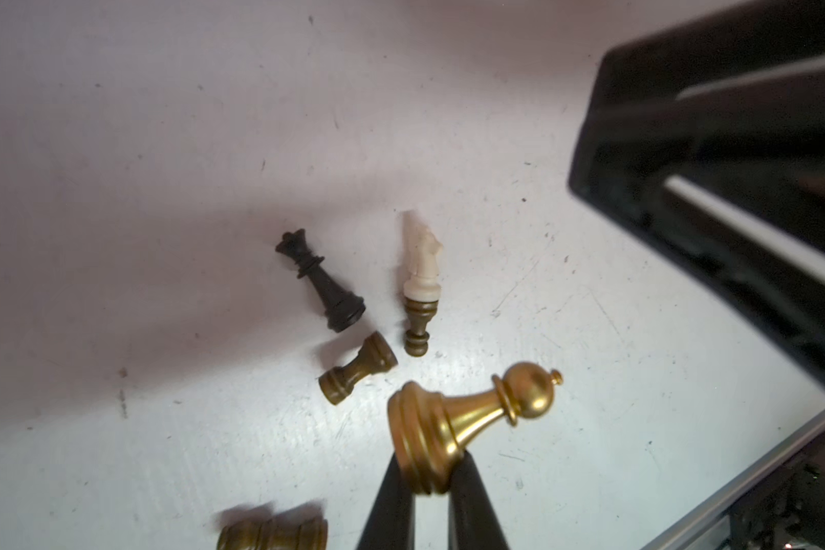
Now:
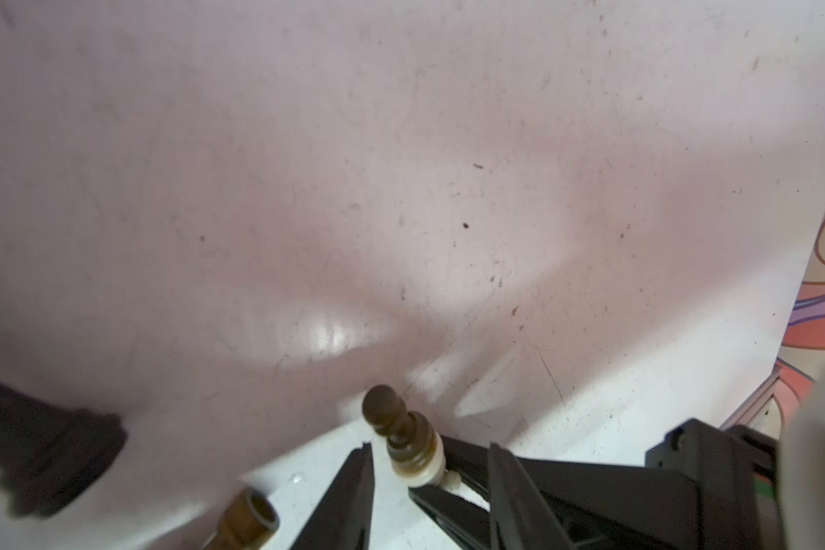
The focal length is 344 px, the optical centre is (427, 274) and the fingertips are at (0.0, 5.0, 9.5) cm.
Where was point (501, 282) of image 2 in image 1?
[553, 238]
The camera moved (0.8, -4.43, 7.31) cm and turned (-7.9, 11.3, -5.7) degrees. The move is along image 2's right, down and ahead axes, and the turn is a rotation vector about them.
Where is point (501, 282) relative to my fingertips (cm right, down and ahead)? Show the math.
In image 1: (553, 238)
Lens distortion: small
Corrected for the turn = (553, 238) rotated by (7.9, -11.3, 5.7) degrees = (487, 201)
Disparity in y = 201 - 282 = -81 px
Pixels from centre = 201 - 274 = -73 px
Depth = (focal length * move down - pixels from centre * move ahead) / disparity = (344 * (-4.43) - (-73) * 7.31) / (-81) = (-1523.92 - (-533.63)) / (-81) = -990.29 / (-81) = 12.2 cm
Right of the camera = (x - centre x) * depth / focal length = (501 - 427) * 12.2 / 344 = 2.6 cm
Down from the camera = (y - centre y) * depth / focal length = (282 - 274) * 12.2 / 344 = 0.3 cm
Offset = (right, down, depth) - fingertips = (2.6, 0.3, 12.2) - (0.0, 5.0, 9.5) = (2.6, -4.7, 2.7) cm
Between the fingers? no
